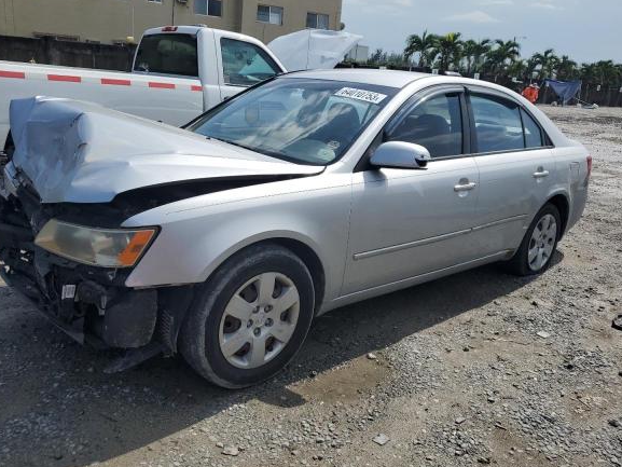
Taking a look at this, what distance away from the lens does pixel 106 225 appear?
265 centimetres

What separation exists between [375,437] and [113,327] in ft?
4.53

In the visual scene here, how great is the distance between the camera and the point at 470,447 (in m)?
2.90

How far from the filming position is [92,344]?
279 centimetres

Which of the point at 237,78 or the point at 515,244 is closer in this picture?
the point at 515,244

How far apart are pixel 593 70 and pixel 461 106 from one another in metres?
59.4

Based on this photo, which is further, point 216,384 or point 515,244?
point 515,244

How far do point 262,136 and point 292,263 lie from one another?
106 centimetres

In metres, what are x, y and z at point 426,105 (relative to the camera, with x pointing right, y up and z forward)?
(0.79, 0.88, 3.99)

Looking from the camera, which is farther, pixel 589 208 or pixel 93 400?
pixel 589 208

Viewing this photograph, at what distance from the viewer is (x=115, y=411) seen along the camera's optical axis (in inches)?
113

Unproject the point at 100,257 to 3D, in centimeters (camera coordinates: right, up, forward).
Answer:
(-95, -11, 260)

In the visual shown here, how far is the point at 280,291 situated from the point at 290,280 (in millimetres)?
82

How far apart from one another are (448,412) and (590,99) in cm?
4829

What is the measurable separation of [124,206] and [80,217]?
0.73 ft

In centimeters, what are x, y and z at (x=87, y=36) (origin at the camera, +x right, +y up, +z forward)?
(-961, 850, 2479)

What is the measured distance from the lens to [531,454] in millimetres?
2890

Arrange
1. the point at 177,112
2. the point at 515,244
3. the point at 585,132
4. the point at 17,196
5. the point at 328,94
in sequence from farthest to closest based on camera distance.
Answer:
the point at 585,132
the point at 177,112
the point at 515,244
the point at 328,94
the point at 17,196

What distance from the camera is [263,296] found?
304cm

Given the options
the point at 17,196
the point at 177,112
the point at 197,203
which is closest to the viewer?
the point at 197,203

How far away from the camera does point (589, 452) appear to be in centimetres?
296

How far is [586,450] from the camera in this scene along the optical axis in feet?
9.75

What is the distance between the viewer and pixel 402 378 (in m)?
3.46
